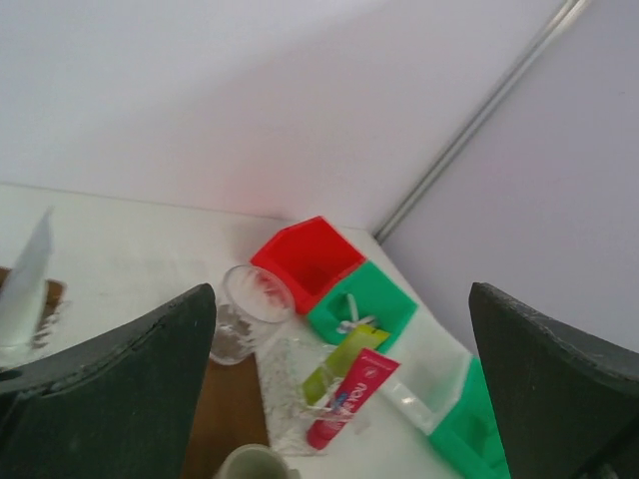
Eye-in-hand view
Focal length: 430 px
Out of the spot at pixel (563, 367) and the spot at pixel (132, 313), the one further from the camera is the spot at pixel (132, 313).
Out of the spot at pixel (414, 63) and the spot at pixel (235, 366), the one further from the camera is the spot at pixel (414, 63).
Out of the spot at pixel (218, 344) and the spot at pixel (462, 115), the one further from the camera is the spot at pixel (462, 115).
The z-distance from the camera to the spot at pixel (357, 139) is 796 mm.
The real-world distance between the spot at pixel (235, 366) and the spot at pixel (218, 344) is approximately 42 mm.
